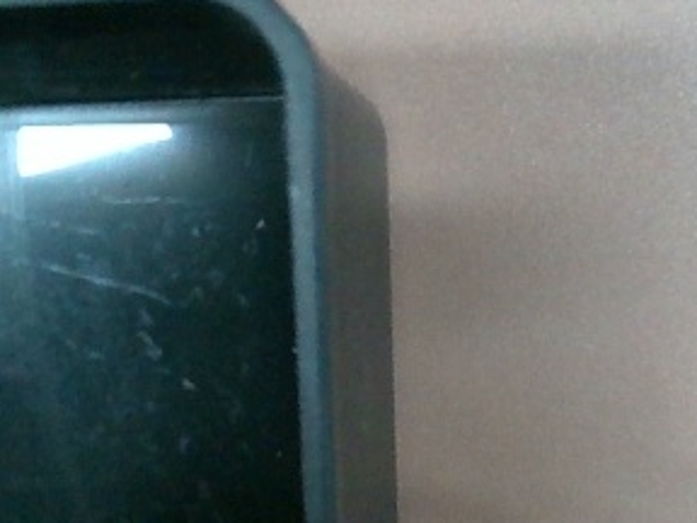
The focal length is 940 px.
For the box at (x=344, y=429) versus the surface at (x=429, y=272), the deeper object is the surface at (x=429, y=272).
The surface at (x=649, y=427) is at a depth of 0.195 m.
The z-distance from the camera to the surface at (x=526, y=257) is 0.196 m.
Measured from the camera, the farther of the surface at (x=507, y=56) and the surface at (x=364, y=371) is the surface at (x=507, y=56).
In this image, the depth of the surface at (x=463, y=434) is roughly 0.203 m.
